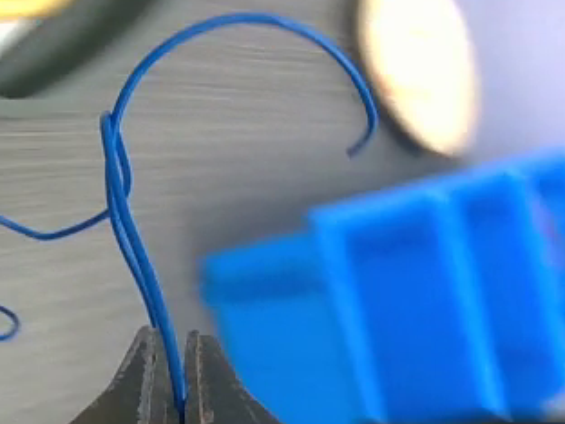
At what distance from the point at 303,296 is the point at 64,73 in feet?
0.595

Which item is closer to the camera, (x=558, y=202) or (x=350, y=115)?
(x=350, y=115)

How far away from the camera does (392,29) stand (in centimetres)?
73.0

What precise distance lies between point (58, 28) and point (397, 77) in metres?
0.395

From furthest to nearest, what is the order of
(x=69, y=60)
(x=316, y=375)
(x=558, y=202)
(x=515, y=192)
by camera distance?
(x=558, y=202), (x=515, y=192), (x=316, y=375), (x=69, y=60)

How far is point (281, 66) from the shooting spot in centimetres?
58.9

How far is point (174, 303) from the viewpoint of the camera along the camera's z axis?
1.472 feet

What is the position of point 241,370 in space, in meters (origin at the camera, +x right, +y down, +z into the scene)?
(-0.028, 0.104, 0.464)

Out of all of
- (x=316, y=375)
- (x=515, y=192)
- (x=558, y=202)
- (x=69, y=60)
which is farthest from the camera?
(x=558, y=202)

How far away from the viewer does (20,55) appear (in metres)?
0.384

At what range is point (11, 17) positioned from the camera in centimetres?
30.2

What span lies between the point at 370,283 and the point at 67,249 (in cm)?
24.4

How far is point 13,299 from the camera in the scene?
36.1 cm

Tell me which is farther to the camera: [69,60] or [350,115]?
[350,115]

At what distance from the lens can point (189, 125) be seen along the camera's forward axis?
49.1 centimetres

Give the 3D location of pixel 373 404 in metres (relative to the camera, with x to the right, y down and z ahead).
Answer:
(0.051, 0.109, 0.405)

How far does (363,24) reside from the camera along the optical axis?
2.181 feet

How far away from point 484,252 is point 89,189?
1.241 feet

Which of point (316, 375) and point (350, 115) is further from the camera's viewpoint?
point (350, 115)

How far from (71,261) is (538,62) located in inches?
24.23

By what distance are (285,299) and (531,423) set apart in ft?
0.600

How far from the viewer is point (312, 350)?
1.380ft

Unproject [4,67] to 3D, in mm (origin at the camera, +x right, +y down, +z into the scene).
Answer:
(-150, -78, 371)
